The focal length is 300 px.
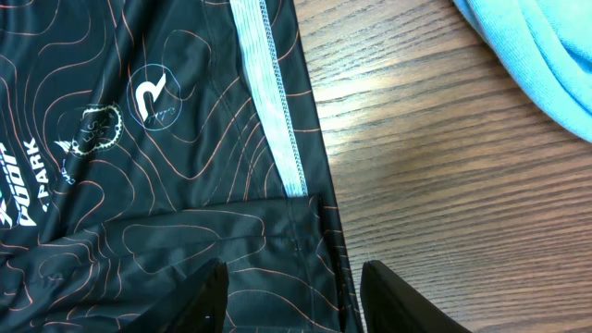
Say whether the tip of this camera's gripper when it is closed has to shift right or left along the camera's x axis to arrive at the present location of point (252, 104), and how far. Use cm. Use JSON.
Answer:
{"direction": "left", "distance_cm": 2.5}

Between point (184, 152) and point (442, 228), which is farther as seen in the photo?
point (184, 152)

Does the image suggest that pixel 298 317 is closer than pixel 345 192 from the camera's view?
No

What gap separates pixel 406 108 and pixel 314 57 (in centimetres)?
6.1

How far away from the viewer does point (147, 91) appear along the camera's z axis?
20.4cm

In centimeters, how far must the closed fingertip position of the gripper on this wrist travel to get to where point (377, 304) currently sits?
2.8

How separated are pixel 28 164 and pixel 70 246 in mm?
75

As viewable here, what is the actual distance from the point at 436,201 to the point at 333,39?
110mm

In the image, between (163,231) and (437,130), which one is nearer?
(437,130)

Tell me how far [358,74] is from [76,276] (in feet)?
0.90

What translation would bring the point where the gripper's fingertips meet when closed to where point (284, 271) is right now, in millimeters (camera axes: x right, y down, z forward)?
(-6, 36, 106)

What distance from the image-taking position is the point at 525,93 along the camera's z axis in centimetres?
15.3

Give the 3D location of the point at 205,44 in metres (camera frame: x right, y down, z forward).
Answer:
(-0.055, -0.076, 0.189)

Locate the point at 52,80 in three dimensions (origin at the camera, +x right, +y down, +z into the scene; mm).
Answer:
(-180, -63, 222)

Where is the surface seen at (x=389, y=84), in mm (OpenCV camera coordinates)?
(54, -45, 168)

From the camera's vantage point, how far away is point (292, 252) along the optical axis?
0.647 feet

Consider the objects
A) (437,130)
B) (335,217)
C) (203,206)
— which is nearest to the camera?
(437,130)

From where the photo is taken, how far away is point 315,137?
183 millimetres

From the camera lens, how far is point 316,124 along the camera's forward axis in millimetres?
182

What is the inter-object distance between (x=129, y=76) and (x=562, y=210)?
0.27 meters

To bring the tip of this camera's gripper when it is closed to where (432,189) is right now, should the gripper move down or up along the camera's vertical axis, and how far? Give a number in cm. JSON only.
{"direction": "up", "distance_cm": 2.1}

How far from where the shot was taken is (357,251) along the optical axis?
18.9cm

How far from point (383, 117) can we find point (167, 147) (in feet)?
0.47

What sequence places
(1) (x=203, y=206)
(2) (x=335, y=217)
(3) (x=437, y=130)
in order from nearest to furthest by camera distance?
(3) (x=437, y=130), (2) (x=335, y=217), (1) (x=203, y=206)

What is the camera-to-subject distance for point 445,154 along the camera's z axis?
0.17m

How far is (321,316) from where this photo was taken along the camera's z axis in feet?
0.66

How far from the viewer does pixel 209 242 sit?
0.697 ft
